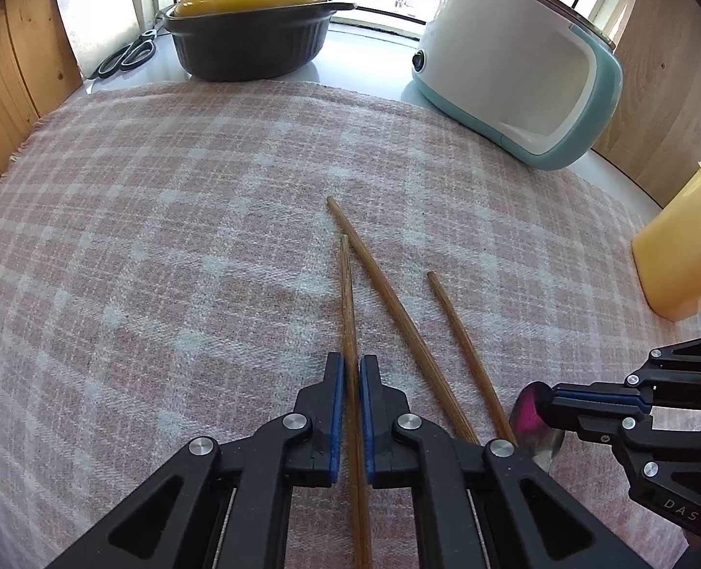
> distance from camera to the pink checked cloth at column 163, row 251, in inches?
5.3 inches.
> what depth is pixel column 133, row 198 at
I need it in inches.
5.7 inches.
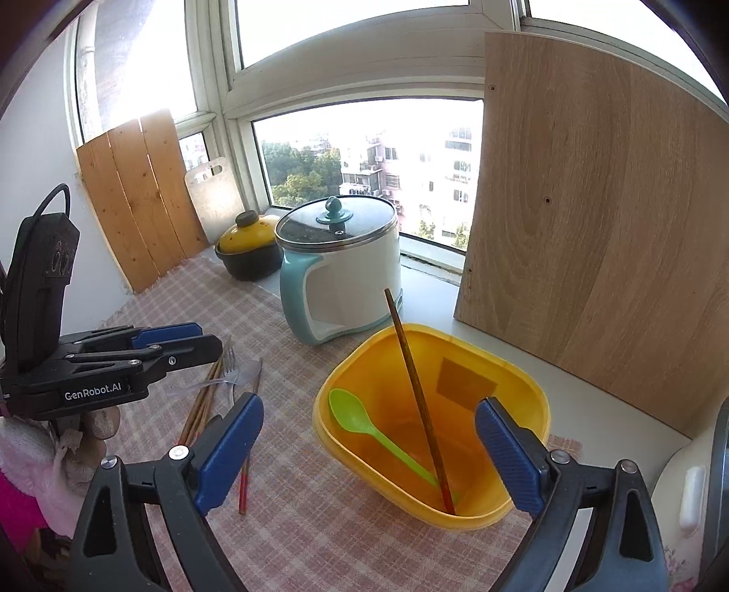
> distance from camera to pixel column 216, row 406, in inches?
12.9 inches.
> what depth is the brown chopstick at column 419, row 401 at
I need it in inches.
8.2 inches.
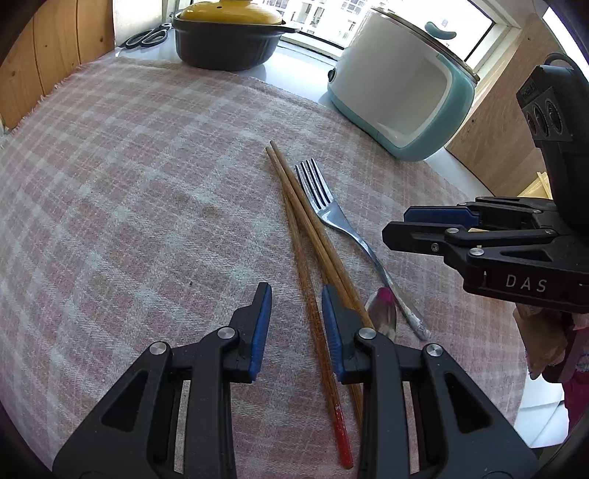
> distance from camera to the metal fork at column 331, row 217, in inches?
6.8 inches.
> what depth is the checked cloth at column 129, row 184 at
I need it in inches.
5.3 inches.
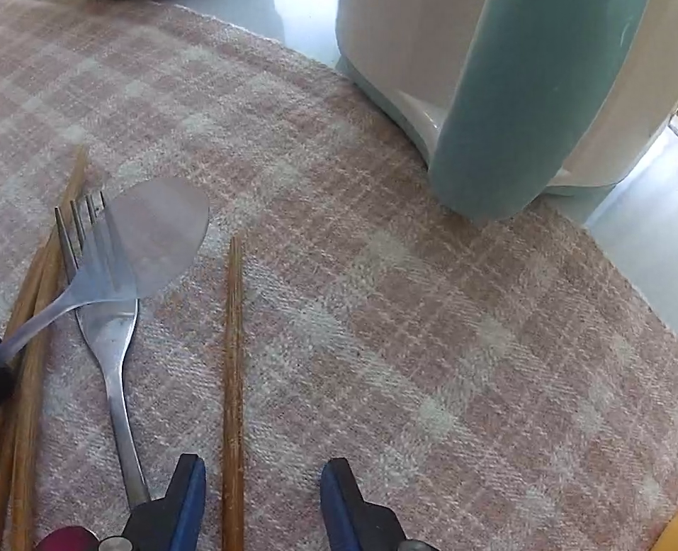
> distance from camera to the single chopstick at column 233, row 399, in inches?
4.9 inches.
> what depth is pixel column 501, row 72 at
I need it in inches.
3.4 inches.
